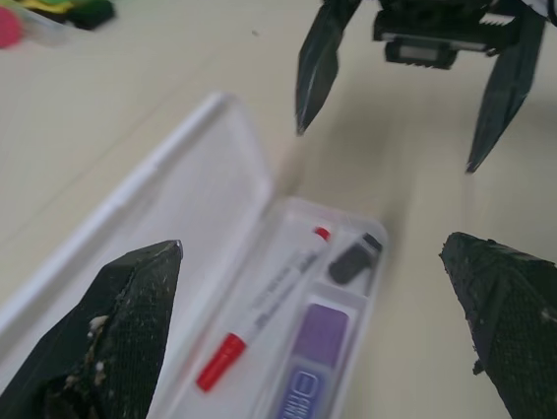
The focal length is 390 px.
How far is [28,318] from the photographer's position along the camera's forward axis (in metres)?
0.167

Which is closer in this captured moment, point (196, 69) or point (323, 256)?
point (323, 256)

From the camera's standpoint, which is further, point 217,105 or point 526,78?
point 217,105

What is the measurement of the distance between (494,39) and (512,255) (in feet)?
0.422

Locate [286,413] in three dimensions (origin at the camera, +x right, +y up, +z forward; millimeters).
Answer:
(4, -105, 195)

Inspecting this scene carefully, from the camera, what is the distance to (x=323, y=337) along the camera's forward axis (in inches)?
8.73

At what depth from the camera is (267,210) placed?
28.7 centimetres

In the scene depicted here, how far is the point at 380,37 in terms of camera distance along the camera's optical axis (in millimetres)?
183

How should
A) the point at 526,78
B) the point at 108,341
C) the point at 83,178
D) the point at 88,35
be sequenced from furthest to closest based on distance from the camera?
1. the point at 88,35
2. the point at 83,178
3. the point at 526,78
4. the point at 108,341

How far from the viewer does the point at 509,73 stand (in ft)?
0.521

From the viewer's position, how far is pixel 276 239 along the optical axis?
27.5 centimetres

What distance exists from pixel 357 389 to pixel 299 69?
169 mm

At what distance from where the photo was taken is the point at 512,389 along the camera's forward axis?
7.1 centimetres

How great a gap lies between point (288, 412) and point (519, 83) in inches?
7.30

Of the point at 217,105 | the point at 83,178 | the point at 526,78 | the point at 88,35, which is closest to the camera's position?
the point at 526,78

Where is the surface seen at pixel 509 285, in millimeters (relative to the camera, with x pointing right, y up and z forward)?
(45, -15, 73)

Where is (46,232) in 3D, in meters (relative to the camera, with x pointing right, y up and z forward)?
(-0.174, -0.017, 0.290)

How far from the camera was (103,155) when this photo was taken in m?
0.348

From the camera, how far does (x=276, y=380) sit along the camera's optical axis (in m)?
0.210

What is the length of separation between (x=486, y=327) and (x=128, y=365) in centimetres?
7.2

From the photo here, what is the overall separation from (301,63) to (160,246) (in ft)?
0.406

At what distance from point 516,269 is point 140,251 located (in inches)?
3.12

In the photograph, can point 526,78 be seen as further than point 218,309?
No
